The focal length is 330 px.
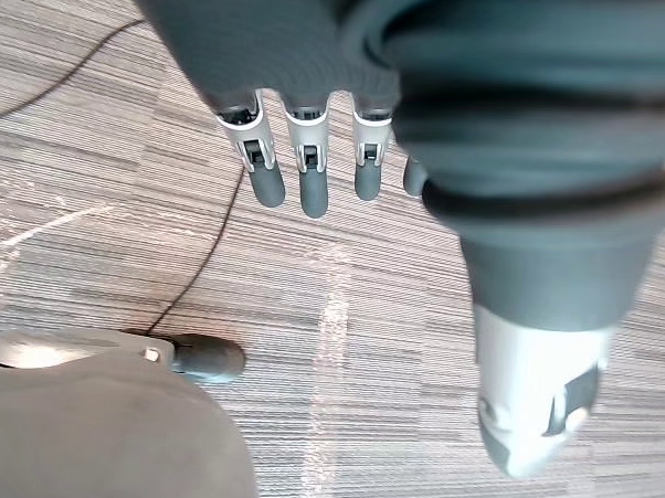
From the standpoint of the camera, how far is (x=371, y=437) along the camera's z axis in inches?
22.88

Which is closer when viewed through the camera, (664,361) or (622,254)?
(622,254)

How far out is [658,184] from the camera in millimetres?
45

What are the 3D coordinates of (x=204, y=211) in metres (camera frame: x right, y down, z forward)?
(-0.209, -0.062, 0.554)

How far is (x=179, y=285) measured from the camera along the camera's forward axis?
529mm

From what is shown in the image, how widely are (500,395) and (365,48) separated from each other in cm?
7.4

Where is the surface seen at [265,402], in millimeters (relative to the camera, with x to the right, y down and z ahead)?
(-108, 249, 540)

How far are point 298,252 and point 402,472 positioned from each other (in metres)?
0.436

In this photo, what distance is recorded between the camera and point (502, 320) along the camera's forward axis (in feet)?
0.198

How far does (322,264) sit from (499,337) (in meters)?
0.536

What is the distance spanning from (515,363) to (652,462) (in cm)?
115.9

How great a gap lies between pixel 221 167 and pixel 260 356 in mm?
322

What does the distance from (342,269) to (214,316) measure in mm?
230

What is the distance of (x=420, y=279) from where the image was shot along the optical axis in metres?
0.651

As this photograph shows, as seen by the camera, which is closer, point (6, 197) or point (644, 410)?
point (6, 197)

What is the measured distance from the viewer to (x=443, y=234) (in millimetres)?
682

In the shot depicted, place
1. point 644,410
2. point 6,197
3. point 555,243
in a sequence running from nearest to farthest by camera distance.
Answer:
point 555,243, point 6,197, point 644,410

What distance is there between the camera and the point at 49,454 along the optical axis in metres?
0.151

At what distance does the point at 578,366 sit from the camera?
0.188ft

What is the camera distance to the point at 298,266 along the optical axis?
584mm

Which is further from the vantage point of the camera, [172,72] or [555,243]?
[172,72]

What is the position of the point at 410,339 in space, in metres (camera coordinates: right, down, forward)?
(0.149, 0.173, 0.626)

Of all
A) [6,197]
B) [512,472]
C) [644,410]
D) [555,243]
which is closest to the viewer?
[555,243]
